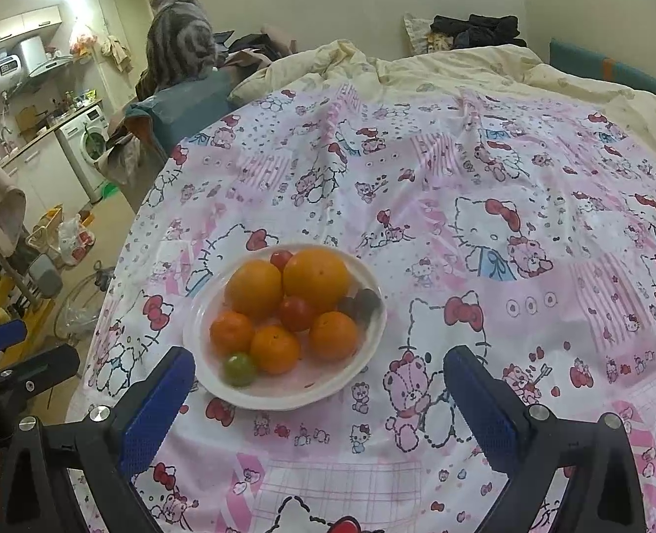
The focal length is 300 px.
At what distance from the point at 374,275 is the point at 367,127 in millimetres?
420

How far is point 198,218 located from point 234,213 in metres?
0.06

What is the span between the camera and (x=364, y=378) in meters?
0.24

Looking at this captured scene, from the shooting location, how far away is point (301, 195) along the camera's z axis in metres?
0.45

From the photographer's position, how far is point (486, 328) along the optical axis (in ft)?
0.77

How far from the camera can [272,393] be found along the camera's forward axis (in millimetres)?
236

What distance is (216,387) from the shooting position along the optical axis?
22.9 cm

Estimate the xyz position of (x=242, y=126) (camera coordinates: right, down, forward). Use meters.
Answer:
(-0.176, -0.290, 0.568)

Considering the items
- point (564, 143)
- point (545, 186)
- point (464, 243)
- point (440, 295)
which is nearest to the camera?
point (440, 295)

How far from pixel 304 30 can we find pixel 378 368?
1587mm

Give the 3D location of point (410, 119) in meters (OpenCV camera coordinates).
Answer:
(0.177, -0.312, 0.580)

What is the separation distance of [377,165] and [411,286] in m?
0.26

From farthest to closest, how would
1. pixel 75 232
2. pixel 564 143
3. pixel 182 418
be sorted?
pixel 75 232
pixel 564 143
pixel 182 418

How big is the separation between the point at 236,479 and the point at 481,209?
38.0cm

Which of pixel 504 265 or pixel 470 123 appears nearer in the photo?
pixel 504 265

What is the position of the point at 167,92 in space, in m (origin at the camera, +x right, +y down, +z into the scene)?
(-0.329, -0.359, 0.489)

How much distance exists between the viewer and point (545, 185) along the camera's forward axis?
34.6 centimetres

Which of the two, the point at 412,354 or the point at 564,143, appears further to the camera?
the point at 564,143

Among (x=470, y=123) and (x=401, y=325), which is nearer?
(x=401, y=325)

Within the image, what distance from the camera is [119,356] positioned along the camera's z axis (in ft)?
0.87

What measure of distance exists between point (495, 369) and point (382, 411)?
0.10m

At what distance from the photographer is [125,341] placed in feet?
0.92

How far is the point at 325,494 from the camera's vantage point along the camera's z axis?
0.574 ft
